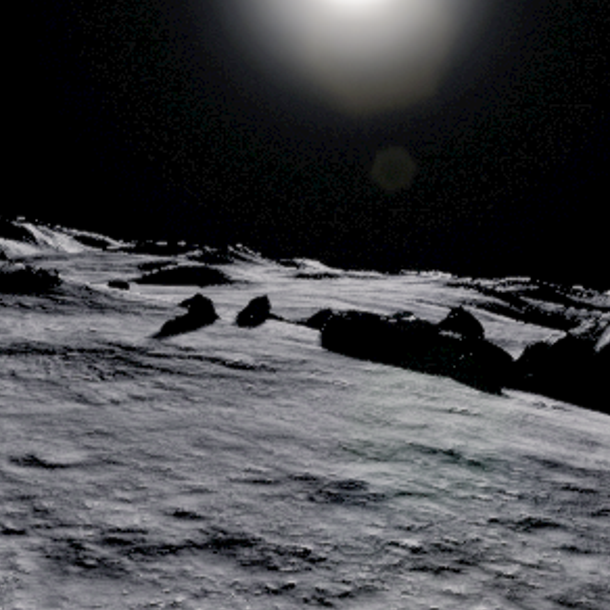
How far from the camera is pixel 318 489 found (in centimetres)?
1219

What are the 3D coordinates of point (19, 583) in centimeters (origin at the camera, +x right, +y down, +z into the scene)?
(-312, 310, 858)

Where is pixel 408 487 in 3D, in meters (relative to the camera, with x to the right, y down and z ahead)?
(1.99, 3.32, 12.57)

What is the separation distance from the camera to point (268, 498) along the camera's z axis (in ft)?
38.4

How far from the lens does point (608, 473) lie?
14525 mm

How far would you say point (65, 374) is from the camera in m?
21.1

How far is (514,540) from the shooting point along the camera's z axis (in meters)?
10.3

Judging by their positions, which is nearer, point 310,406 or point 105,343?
point 310,406

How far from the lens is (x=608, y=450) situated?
17.3 metres

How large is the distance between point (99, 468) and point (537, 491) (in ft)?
26.4

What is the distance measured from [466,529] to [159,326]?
76.5 ft

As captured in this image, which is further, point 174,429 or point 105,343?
point 105,343

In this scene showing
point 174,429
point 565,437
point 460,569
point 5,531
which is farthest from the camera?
point 565,437

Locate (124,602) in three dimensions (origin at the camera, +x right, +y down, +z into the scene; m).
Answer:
(-1.90, 3.24, 8.22)

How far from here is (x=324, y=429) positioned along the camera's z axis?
16444mm

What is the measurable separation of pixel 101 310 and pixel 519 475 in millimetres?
27001

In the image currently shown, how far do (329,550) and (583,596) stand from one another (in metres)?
3.41

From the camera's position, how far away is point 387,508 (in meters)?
11.4

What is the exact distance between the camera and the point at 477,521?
11055mm

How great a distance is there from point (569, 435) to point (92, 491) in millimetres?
12558

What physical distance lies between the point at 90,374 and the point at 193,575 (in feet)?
43.9

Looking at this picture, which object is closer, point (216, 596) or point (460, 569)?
point (216, 596)

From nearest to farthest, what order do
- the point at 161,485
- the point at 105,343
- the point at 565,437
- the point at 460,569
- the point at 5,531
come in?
the point at 460,569 < the point at 5,531 < the point at 161,485 < the point at 565,437 < the point at 105,343
